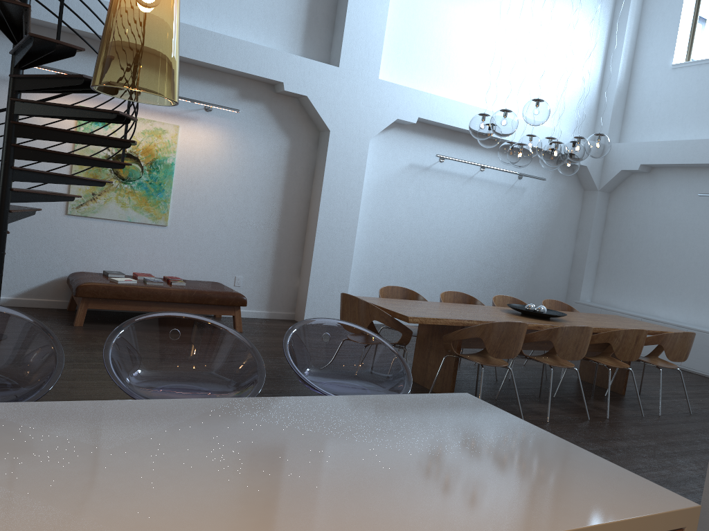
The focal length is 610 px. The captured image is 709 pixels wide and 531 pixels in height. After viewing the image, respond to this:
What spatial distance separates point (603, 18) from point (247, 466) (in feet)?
36.5

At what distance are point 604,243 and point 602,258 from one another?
0.28 metres

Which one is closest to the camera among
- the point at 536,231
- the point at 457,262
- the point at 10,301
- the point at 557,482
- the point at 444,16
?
the point at 557,482

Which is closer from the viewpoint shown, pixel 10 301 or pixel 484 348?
pixel 484 348

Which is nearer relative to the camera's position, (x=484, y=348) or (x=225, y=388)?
(x=225, y=388)

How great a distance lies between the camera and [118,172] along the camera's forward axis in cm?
699

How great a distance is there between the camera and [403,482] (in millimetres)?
1405

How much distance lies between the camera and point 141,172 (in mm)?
7110

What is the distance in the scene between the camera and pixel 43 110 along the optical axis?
16.7ft

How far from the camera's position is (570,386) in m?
6.63

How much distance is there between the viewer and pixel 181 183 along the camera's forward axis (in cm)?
736

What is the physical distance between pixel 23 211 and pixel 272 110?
130 inches

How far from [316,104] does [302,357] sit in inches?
229

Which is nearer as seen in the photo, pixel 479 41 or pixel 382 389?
pixel 382 389

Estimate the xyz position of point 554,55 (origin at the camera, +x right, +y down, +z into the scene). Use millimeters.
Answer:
(3264, -3422, 10000)

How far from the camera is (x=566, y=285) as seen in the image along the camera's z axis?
10.8 meters

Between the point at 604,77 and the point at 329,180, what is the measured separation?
226 inches

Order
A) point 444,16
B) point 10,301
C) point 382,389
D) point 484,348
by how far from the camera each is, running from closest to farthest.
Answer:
1. point 382,389
2. point 484,348
3. point 10,301
4. point 444,16

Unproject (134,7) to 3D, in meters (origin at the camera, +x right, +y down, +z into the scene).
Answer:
(-0.37, -0.43, 1.03)

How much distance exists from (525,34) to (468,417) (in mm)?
9000

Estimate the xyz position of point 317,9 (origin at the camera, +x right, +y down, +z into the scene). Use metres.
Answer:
(-0.48, -3.30, 7.90)

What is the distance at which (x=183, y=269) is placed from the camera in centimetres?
751

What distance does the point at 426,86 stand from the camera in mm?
8870
